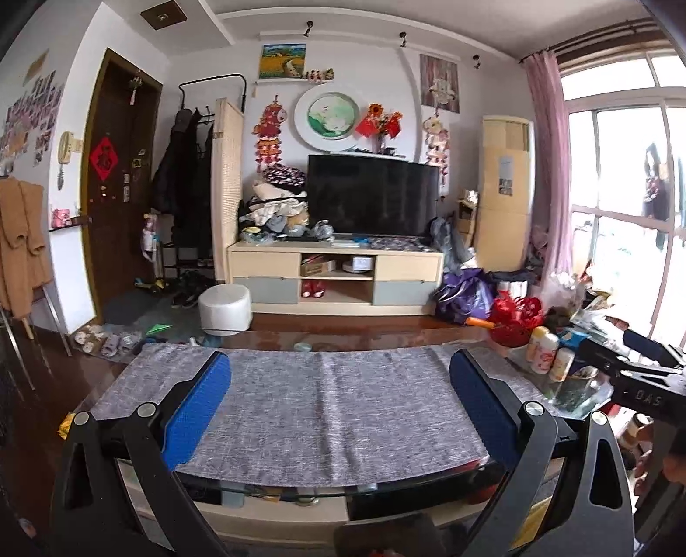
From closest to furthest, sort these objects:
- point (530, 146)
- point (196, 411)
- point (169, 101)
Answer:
point (196, 411) < point (530, 146) < point (169, 101)

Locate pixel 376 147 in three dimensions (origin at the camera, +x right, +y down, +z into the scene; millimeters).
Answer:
(280, -1109, 2073)

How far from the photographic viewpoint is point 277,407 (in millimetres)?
476

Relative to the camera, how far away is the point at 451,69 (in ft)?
6.13

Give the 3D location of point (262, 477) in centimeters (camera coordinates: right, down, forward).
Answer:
(-12.2, 30.2, 31.3)

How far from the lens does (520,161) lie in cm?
164.3

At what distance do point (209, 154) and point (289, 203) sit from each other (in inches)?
30.88

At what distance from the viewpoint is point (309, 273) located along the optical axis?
1.81 metres

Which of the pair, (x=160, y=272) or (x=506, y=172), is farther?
(x=160, y=272)

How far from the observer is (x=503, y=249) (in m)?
1.88

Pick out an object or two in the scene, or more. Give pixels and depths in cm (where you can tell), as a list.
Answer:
- grey cloth mat [324, 407]: 48.9 cm
- glass coffee table [298, 492]

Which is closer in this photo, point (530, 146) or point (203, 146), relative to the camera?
point (530, 146)

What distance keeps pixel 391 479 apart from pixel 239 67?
9.147ft

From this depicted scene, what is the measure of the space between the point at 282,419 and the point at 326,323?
1.31 m

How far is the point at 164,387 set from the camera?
1.534 ft

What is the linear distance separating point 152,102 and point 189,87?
1.310 ft

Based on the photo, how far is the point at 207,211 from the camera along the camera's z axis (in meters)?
1.86

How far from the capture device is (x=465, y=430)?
1.358 feet
